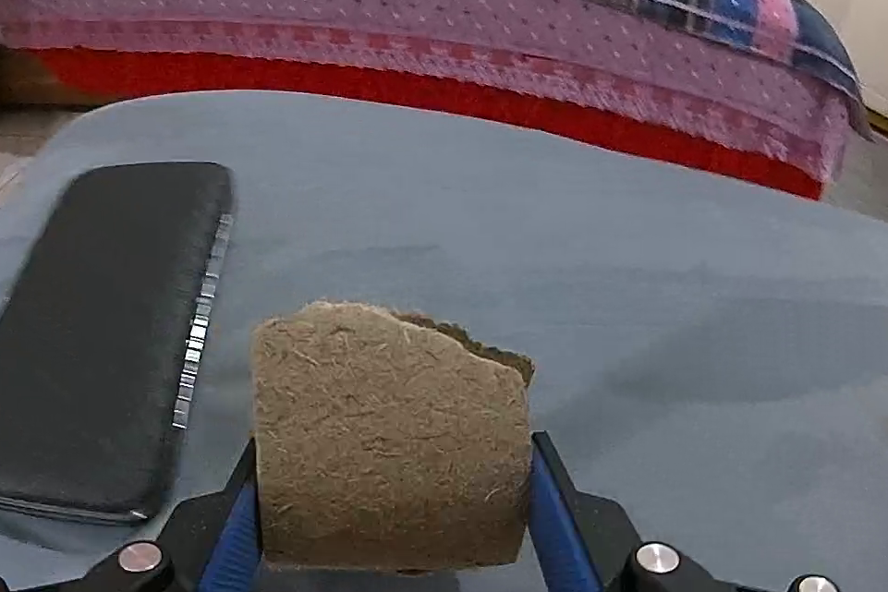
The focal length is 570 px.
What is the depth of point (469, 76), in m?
0.982
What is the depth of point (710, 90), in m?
0.873
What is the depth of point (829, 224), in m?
0.263
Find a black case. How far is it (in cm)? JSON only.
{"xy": [70, 419], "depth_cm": 15.0}
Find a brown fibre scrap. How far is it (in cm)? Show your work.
Pixel: (394, 428)
Edges: (256, 433), (530, 441)
Span in the image = √((530 - 256)² + (441 - 433)²) = 274 px
Physical span ≈ 5.2 cm
Distance = focal length · physical span / span in the image = 570 · 5.2 / 274 = 10.8 cm
